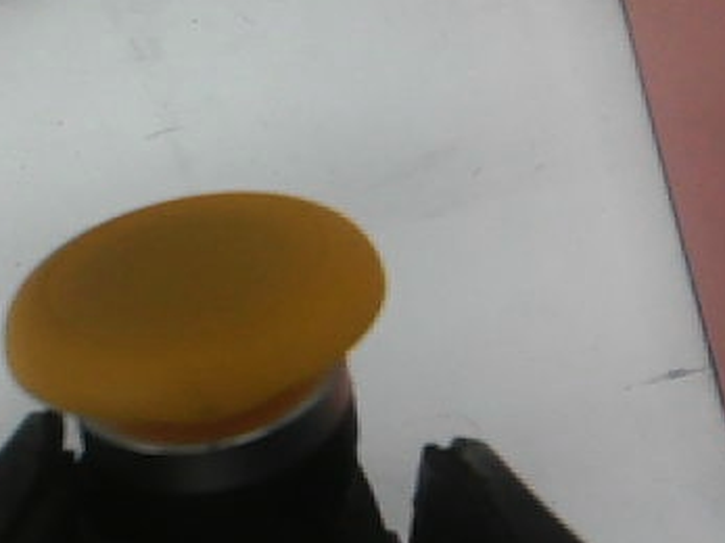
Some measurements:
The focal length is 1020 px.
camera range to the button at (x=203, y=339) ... 101 mm.
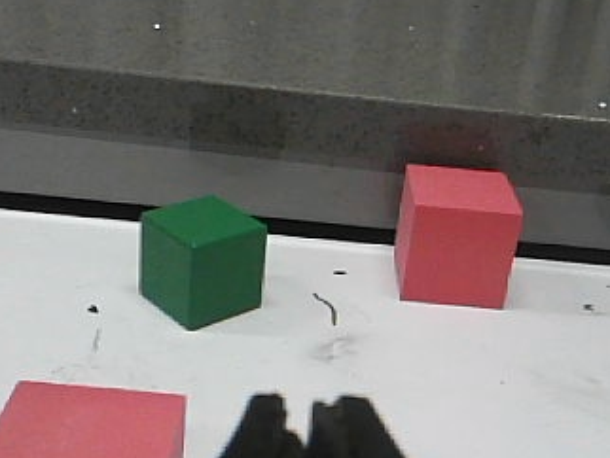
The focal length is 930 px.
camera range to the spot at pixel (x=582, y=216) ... 578 mm.
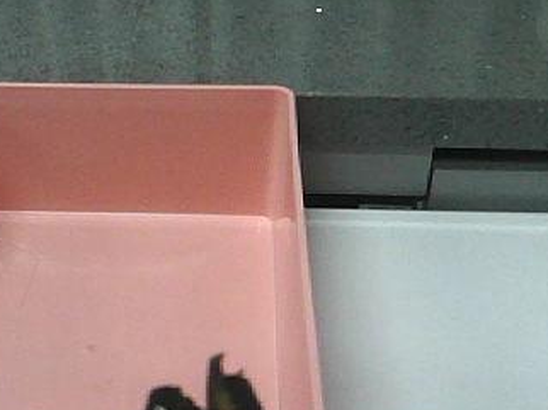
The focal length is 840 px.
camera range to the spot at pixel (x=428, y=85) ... 602 mm.
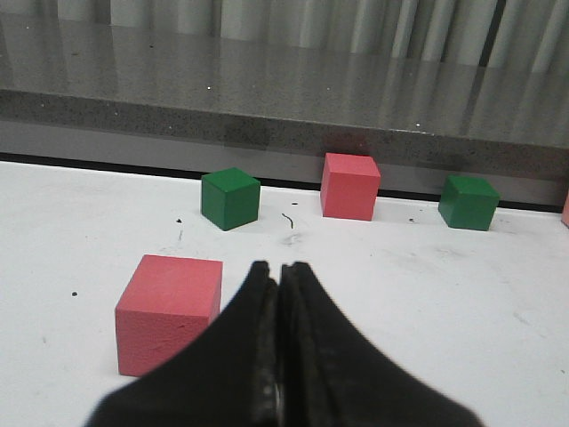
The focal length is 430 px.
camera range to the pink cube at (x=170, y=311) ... 274 mm.
